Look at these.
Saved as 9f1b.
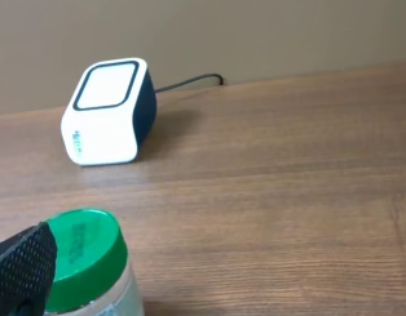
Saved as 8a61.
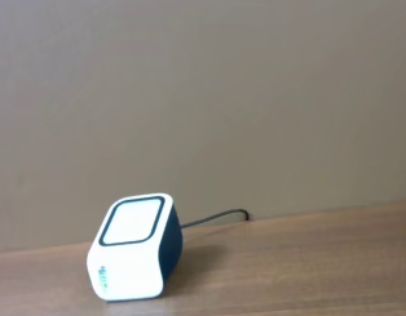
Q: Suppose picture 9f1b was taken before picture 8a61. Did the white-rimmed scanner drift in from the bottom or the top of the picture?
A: the top
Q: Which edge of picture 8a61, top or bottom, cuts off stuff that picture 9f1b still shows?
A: bottom
